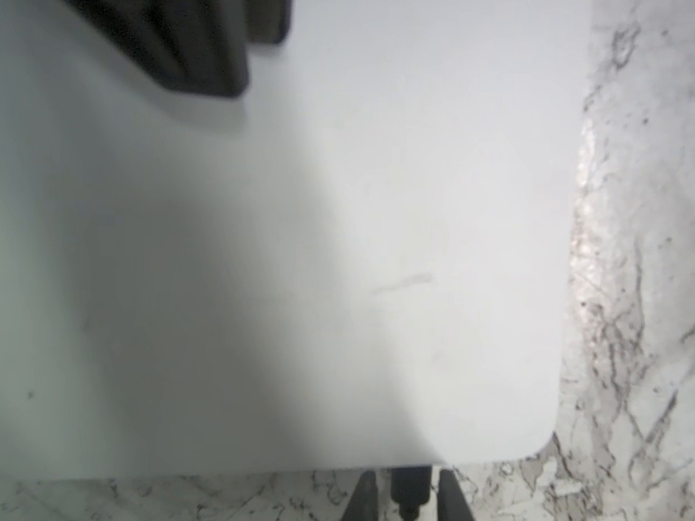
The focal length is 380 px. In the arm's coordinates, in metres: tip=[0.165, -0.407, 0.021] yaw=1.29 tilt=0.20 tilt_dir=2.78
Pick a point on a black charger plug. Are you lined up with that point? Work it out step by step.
Black charger plug: at (411, 487)
Going straight down, the gripper lands at: (398, 488)
Error right in the picture: about 0.003 m
Error up in the picture: about 0.001 m
Picture right, in the arm's axes = (cos(yaw), sin(yaw)) = (cos(1.29), sin(1.29)) = (0.277, 0.961)
Picture up, in the arm's axes = (-sin(yaw), cos(yaw)) = (-0.961, 0.277)
Move = error right * picture right + error up * picture up = 0.003 * (0.277, 0.961) + 0.001 * (-0.961, 0.277) = (0.000, 0.003) m
Goal = tip + move = (0.165, -0.407) + (0.000, 0.003) = (0.165, -0.404) m
Length of the move = sqrt(0.000^2 + 0.003^2) = 0.003 m
Lined up (within 0.02 m)? 0.003 < 0.02, so yes
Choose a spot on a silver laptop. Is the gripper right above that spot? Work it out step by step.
Silver laptop: at (195, 283)
Going straight down, the gripper lands at: (398, 488)
Error right in the picture: about -0.040 m
Error up in the picture: about 0.053 m
Picture right, in the arm's axes = (cos(yaw), sin(yaw)) = (cos(1.29), sin(1.29)) = (0.277, 0.961)
Picture up, in the arm's axes = (-sin(yaw), cos(yaw)) = (-0.961, 0.277)
Move = error right * picture right + error up * picture up = -0.040 * (0.277, 0.961) + 0.053 * (-0.961, 0.277) = (-0.062, -0.024) m
Goal = tip + move = (0.165, -0.407) + (-0.062, -0.024) = (0.103, -0.431) m
Length of the move = sqrt((-0.062)^2 + (-0.024)^2) = 0.066 m
Lined up (within 0.02 m)? 0.066 >= 0.02, so no
